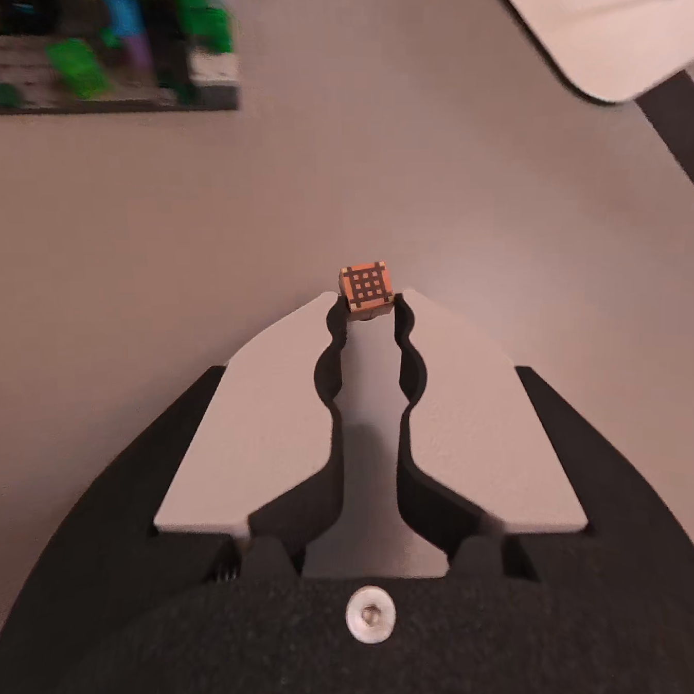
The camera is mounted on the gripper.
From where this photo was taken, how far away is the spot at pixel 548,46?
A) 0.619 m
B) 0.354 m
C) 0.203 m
C)
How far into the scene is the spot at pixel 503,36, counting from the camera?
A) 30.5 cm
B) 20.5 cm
B)
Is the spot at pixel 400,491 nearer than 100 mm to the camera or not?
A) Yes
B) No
A)
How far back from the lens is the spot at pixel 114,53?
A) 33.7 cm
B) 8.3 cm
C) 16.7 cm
C)
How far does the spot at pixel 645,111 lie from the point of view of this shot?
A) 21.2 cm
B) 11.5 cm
A)
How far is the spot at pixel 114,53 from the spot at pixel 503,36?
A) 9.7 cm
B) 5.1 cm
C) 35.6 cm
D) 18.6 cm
D)
